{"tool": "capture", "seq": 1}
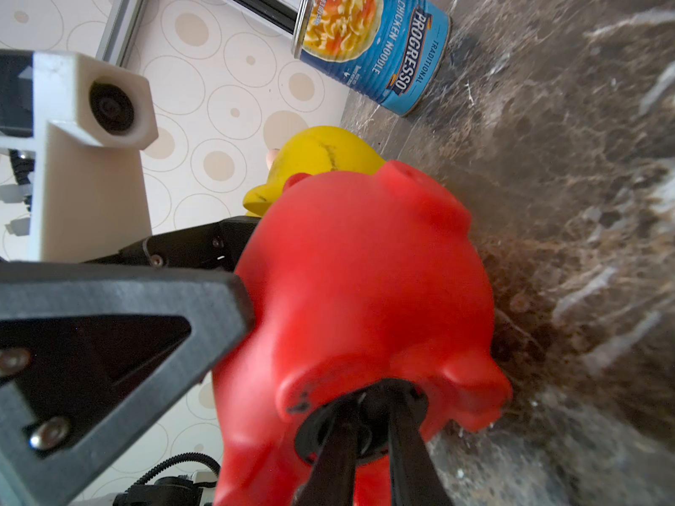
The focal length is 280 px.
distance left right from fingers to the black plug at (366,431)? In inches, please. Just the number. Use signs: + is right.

-0.1

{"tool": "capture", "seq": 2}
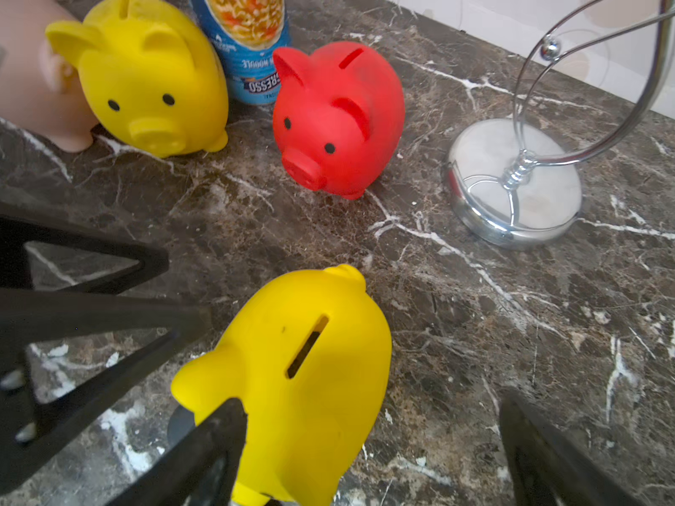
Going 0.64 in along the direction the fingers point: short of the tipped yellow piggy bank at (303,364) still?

Yes.

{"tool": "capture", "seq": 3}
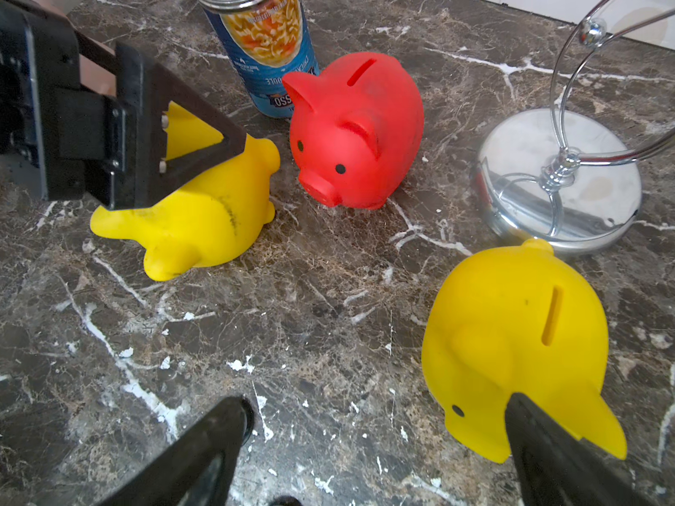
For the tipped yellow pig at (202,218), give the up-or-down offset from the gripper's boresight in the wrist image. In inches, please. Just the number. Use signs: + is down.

-0.7

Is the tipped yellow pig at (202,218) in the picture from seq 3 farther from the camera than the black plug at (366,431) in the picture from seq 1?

Yes.

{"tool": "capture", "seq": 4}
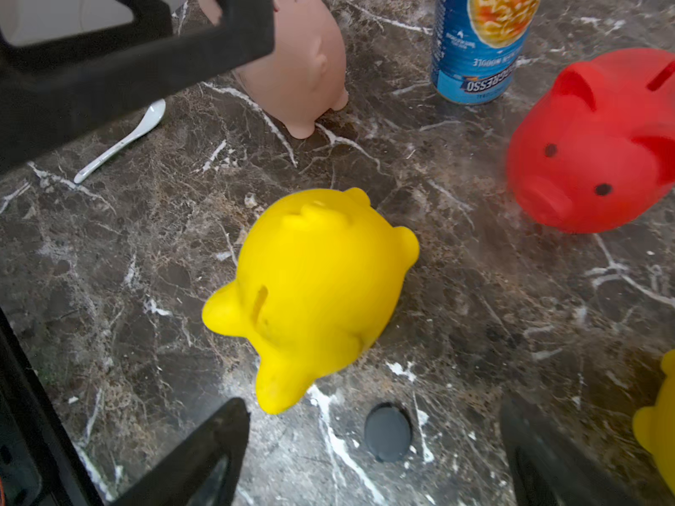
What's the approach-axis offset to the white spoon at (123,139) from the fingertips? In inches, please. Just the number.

10.7

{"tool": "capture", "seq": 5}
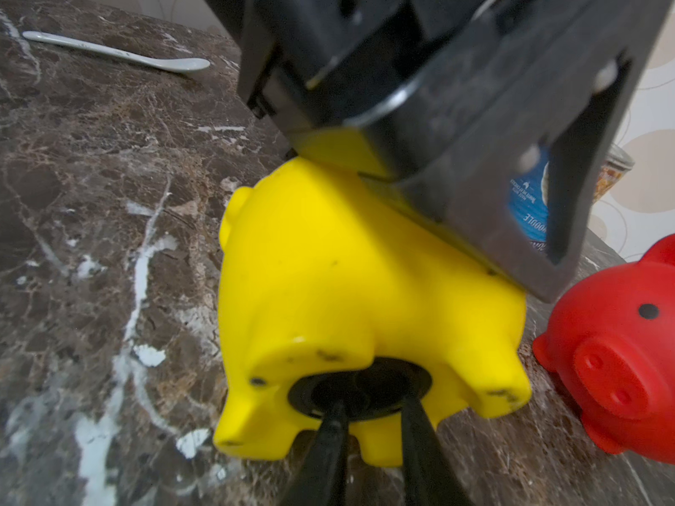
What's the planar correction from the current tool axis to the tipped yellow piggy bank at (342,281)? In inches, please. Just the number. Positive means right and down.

(-0.3, -2.0)

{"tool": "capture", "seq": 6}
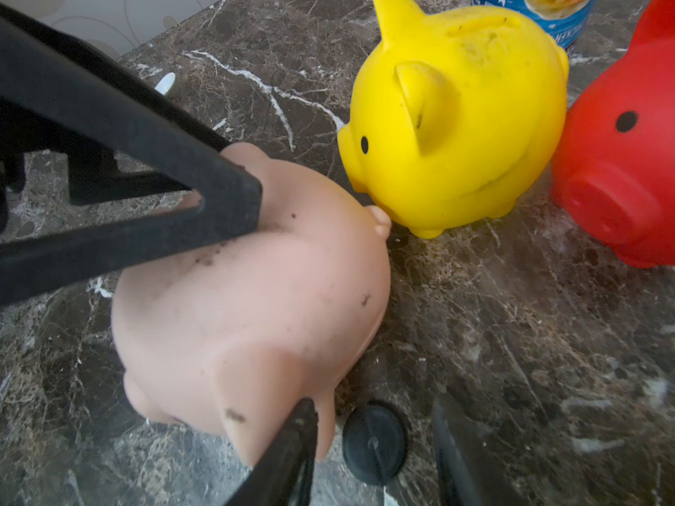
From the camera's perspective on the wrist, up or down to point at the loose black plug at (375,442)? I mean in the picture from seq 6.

down

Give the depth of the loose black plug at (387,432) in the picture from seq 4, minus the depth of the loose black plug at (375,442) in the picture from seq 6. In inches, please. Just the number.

2.2

